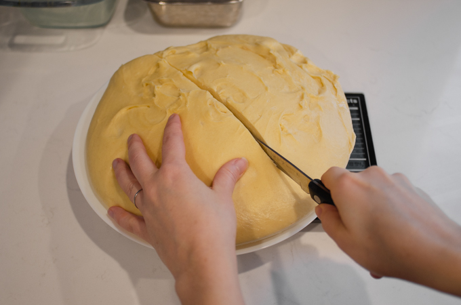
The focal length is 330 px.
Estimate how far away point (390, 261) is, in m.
0.263
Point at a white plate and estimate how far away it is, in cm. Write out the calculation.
Pixel: (102, 210)
Opposite edges: (72, 153), (281, 240)
Size in pixels = sqrt((281 - 72)^2 + (240 - 153)^2) = 226 px
Physical size ≈ 28.7 cm
Depth = focal length * physical size / size in pixels = 330 * 28.7 / 226 = 41.9 cm
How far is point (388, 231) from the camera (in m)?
0.261
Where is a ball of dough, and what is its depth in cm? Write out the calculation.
Pixel: (225, 123)
Opposite edges: (95, 112), (353, 133)
Size in pixels = sqrt((353 - 95)^2 + (133 - 112)^2) = 259 px
Physical size ≈ 31.4 cm
Depth = focal length * physical size / size in pixels = 330 * 31.4 / 259 = 40.0 cm
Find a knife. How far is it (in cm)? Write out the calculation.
Pixel: (299, 176)
Opposite edges: (254, 137), (333, 205)
Size in pixels = sqrt((333 - 254)^2 + (205 - 137)^2) = 104 px
Physical size ≈ 10.6 cm
Depth = focal length * physical size / size in pixels = 330 * 10.6 / 104 = 33.6 cm
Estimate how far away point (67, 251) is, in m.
0.452
